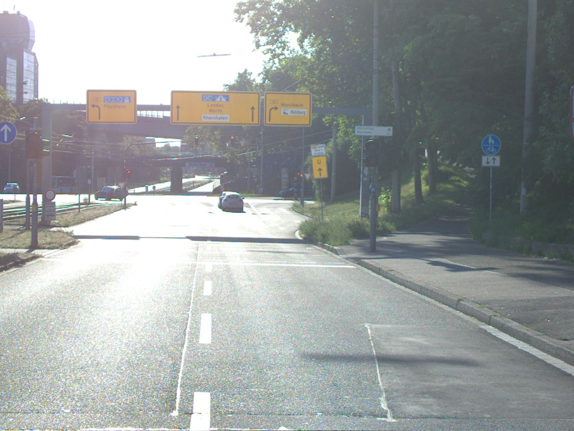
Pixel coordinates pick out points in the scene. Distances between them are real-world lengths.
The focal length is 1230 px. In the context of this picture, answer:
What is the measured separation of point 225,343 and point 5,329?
8.32 ft

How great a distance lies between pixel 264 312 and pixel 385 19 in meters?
44.6

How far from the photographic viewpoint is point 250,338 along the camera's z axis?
1289 centimetres

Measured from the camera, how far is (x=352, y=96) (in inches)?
2892

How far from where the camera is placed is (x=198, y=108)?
61849 mm

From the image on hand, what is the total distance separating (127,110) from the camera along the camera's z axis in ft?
202

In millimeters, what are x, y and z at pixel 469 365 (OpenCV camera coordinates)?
(1695, 1376, 11403)

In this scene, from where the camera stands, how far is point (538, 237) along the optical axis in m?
29.0

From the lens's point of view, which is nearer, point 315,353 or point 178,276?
point 315,353

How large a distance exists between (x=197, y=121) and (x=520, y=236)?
3307 centimetres

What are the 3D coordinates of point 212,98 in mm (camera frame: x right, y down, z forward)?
(-3732, -5821, 61845)

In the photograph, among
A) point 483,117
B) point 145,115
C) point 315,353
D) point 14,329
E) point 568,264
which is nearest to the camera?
point 315,353

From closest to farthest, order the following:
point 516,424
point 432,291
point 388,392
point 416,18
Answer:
point 516,424
point 388,392
point 432,291
point 416,18

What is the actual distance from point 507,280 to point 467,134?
69.7 feet

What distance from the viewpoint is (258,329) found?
13.8m

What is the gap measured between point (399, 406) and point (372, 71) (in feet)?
212

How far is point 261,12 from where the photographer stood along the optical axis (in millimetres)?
63245

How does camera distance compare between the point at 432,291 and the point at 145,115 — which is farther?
the point at 145,115

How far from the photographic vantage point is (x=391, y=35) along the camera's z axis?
6292 cm

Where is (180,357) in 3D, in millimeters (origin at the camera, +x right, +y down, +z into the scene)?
(-960, 1273, 11127)

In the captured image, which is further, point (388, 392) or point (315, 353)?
point (315, 353)

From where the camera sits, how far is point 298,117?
62.1 metres

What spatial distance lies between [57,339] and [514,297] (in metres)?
7.40
